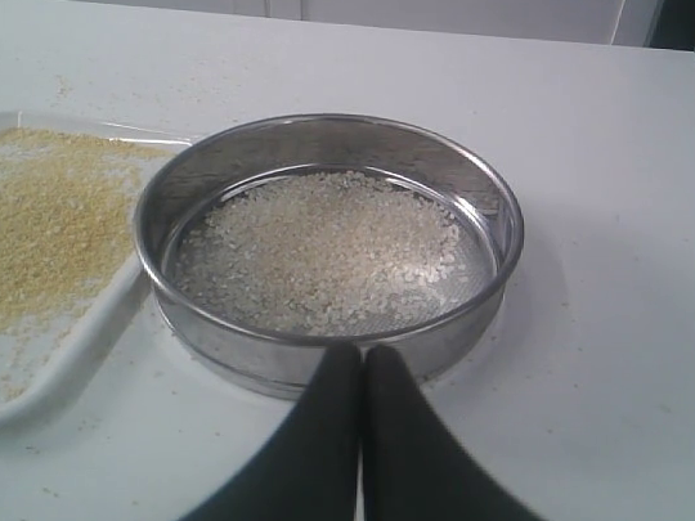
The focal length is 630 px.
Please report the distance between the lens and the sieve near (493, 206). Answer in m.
0.376 meters.

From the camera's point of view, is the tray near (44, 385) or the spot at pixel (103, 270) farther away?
The spot at pixel (103, 270).

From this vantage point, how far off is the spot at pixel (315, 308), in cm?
37.0 centimeters.

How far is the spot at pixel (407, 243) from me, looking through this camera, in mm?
408 millimeters.

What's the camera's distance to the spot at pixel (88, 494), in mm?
280 millimeters.

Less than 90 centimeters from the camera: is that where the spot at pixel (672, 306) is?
Yes.

